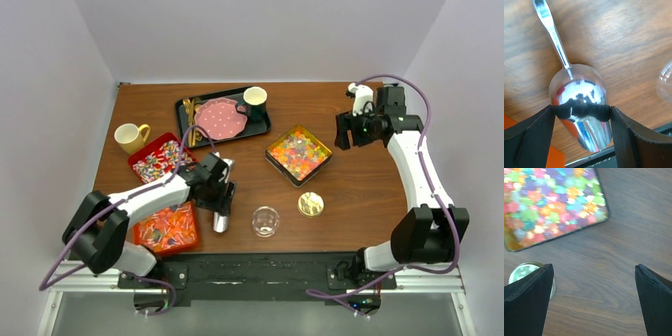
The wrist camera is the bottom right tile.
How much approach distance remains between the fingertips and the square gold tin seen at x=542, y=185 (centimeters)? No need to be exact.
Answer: roughly 19 centimeters
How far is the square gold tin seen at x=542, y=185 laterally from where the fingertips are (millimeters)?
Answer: 87 millimeters left
